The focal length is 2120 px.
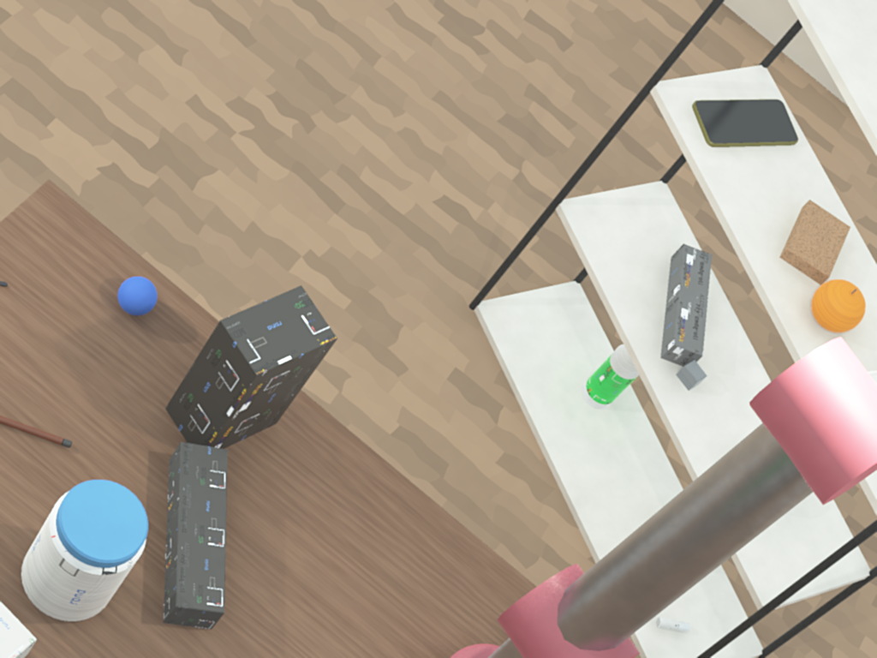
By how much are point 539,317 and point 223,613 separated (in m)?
1.393

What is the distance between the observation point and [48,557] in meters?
1.907

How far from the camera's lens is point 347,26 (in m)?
3.481

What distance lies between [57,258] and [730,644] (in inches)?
54.49

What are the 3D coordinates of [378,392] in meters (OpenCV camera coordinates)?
(-0.089, 0.094, 3.141)

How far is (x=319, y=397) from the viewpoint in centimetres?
309.5

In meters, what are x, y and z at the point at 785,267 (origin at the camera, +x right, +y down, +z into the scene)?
(0.450, -0.079, 2.750)

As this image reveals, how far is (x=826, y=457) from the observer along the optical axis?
1.648 meters

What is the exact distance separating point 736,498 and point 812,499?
126.8 cm

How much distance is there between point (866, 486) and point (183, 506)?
3.178ft

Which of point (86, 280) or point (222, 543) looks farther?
point (86, 280)

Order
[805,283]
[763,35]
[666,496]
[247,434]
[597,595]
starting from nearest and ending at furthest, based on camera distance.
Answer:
[597,595] → [247,434] → [805,283] → [666,496] → [763,35]

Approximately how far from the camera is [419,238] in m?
3.319

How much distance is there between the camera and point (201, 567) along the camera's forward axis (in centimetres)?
201.7

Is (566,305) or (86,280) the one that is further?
(566,305)

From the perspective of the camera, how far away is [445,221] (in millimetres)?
3357

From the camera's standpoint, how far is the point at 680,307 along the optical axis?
117.73 inches
